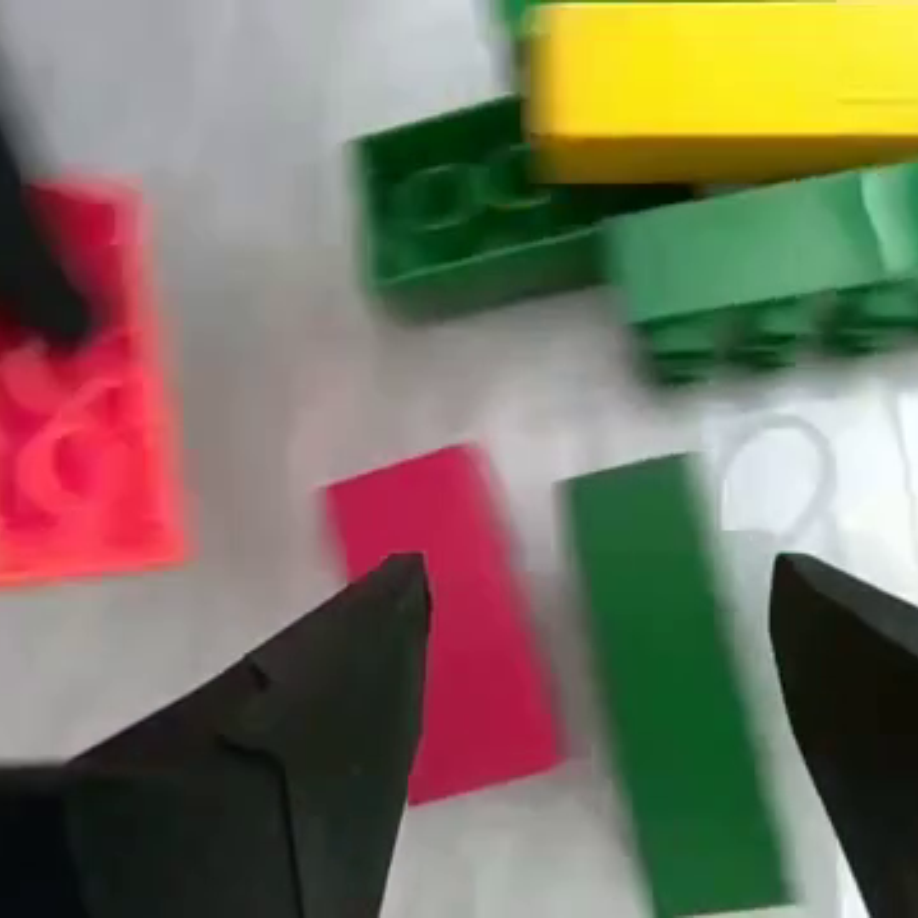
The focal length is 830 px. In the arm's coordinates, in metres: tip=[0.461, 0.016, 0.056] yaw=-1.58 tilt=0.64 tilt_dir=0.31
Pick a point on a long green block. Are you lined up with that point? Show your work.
Long green block: pixel (677, 677)
Spot straight below the gripper: (615, 616)
Error right in the image ≈ 0.010 m
Error up in the image ≈ -0.010 m
Image right, in the arm's axes = (cos(yaw), sin(yaw)) = (cos(-1.58), sin(-1.58)) = (-0.009, -1.000)
Image up, in the arm's axes = (-sin(yaw), cos(yaw)) = (1.000, -0.009)
Move = error right × image right + error up × image up = 0.010 × (-0.009, -1.000) + (-0.010) × (1.000, -0.009) = (-0.010, -0.010) m
New position = tip + move = (0.461, 0.016) + (-0.010, -0.010) = (0.451, 0.006) m
Length of the move = √((-0.010)² + (-0.010)²) = 0.014 m
Lined up (within 0.02 m)? 0.014 < 0.02, so yes
